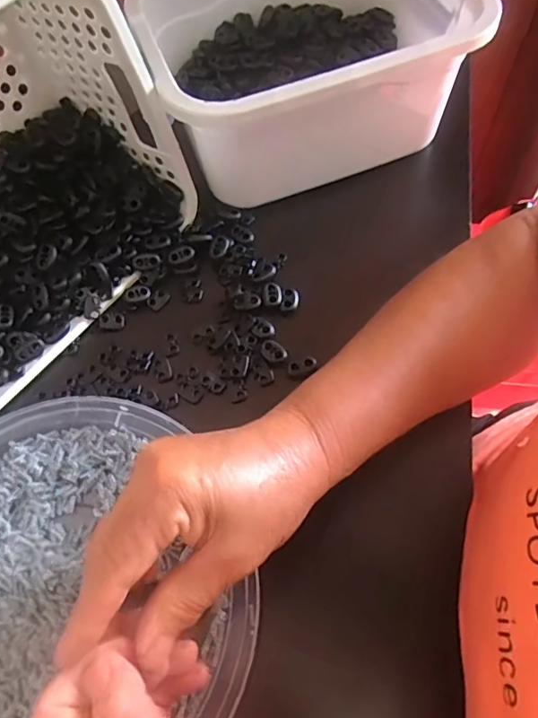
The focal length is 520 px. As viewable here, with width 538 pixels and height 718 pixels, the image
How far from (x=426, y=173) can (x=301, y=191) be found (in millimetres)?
114

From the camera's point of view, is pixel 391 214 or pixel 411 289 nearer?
pixel 411 289

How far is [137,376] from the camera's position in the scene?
38.7cm

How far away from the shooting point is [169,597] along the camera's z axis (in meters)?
0.24

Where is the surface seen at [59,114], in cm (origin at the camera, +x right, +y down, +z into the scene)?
(-16.6, -19.4, 39.9)

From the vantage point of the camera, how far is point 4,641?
311 mm

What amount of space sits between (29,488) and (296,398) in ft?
0.63

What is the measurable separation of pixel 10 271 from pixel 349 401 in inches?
10.61

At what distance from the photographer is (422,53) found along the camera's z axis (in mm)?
341

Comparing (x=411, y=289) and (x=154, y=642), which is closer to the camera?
(x=154, y=642)

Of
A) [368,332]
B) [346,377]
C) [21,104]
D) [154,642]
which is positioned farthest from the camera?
[21,104]

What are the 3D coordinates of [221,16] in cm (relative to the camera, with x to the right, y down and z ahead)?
(-4.3, -30.4, 44.3)

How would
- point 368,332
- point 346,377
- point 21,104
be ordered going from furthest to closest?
point 21,104 → point 368,332 → point 346,377

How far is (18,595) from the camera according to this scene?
1.048 ft

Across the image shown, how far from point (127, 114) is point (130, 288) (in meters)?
0.13

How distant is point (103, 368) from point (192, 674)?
0.692 ft

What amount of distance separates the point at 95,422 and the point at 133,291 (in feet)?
0.35

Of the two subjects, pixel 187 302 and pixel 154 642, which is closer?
pixel 154 642

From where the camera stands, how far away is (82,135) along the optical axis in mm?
394

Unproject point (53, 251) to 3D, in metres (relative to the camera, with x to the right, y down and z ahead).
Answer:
(-0.163, -0.082, 0.390)

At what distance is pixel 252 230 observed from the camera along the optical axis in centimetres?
44.1

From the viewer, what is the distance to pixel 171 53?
0.45 meters

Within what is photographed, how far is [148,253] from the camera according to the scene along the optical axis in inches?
16.24
